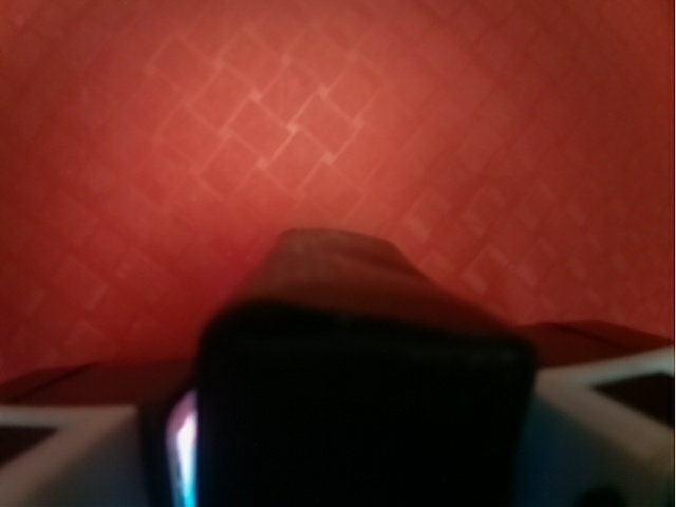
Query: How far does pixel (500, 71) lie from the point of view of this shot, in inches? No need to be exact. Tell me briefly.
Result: In camera coordinates, pixel (500, 71) has a depth of 3in.
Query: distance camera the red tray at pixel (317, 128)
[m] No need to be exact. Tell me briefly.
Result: Relative to the camera, the red tray at pixel (317, 128) sits at a depth of 0.06m.
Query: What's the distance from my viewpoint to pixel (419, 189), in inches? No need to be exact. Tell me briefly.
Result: The range from the camera to pixel (419, 189) is 3in.
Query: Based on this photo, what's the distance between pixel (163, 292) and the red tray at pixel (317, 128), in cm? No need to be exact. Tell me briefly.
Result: As the crow flies, pixel (163, 292) to the red tray at pixel (317, 128) is 4cm.
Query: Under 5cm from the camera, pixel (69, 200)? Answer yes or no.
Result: no
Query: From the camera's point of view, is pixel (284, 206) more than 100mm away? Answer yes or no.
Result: no
